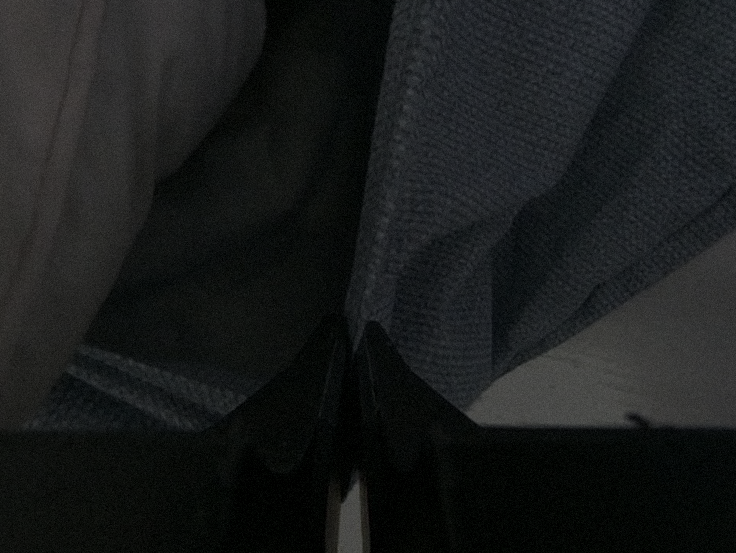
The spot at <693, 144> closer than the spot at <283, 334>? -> yes
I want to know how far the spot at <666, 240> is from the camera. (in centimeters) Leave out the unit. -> 18.4
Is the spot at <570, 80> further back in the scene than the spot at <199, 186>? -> no
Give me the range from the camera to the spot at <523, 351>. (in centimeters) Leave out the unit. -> 20.3
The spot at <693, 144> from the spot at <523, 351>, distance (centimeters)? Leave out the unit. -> 8.1
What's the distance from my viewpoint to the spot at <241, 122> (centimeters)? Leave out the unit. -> 21.2
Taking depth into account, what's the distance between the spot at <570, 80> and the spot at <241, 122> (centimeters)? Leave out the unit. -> 11.6
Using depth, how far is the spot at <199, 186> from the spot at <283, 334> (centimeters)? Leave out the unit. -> 6.0
